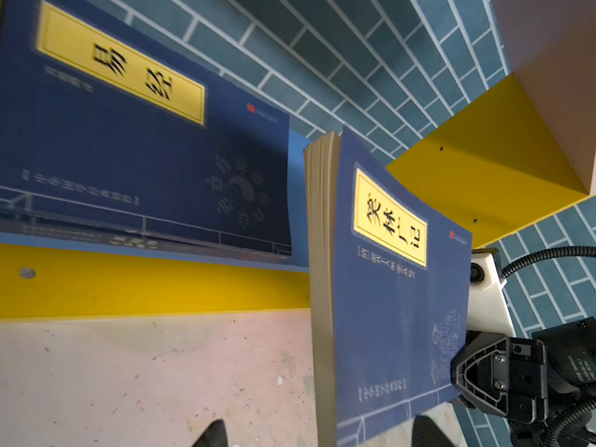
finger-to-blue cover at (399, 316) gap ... 0.090 m.
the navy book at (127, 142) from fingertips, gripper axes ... 0.112 m to the left, 0.067 m up, 0.126 m forward.
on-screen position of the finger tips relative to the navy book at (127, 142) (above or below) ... Below.
